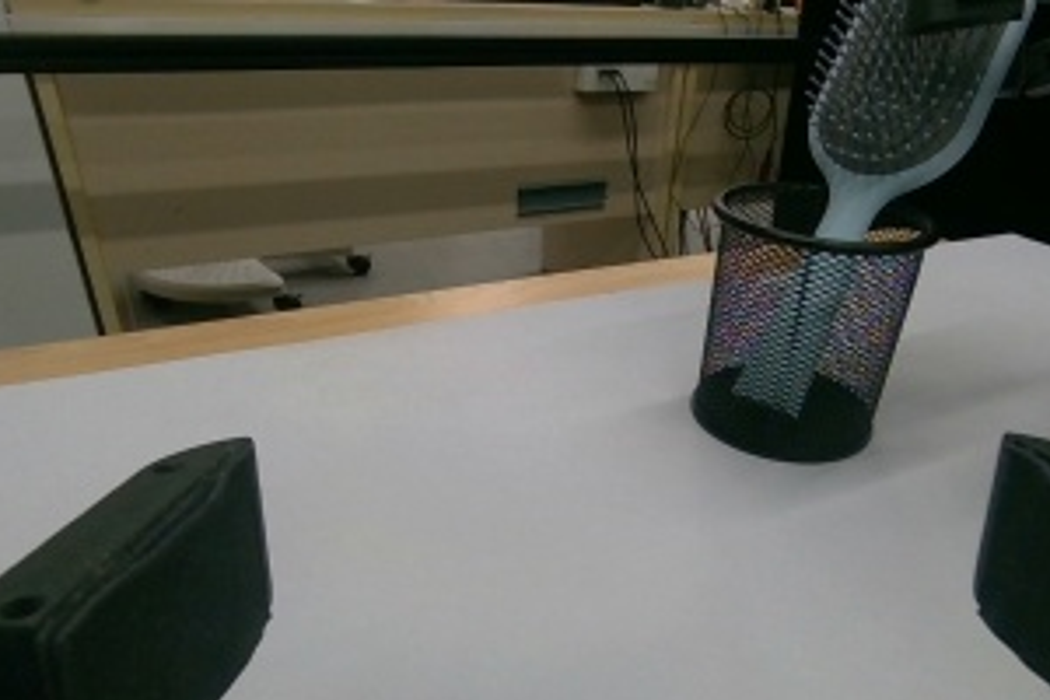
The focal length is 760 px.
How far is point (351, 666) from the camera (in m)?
0.222
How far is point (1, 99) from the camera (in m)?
1.089
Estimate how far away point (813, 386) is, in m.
0.310
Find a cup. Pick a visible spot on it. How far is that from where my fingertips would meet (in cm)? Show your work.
Where the fingertips would meet: at (604, 470), depth ≈ 11.4 cm
Cup: at (810, 302), depth ≈ 29.0 cm
Ahead = object depth - fingertip depth = 29.0 - 11.4 = 17.6 cm
Right of the fingertips ≈ 9.4 cm
Down from the fingertips ≈ -5.2 cm
Total distance = √(ahead² + right² + down²) = √(17.6² + 9.4² + (-5.2)²) = 20.6 cm
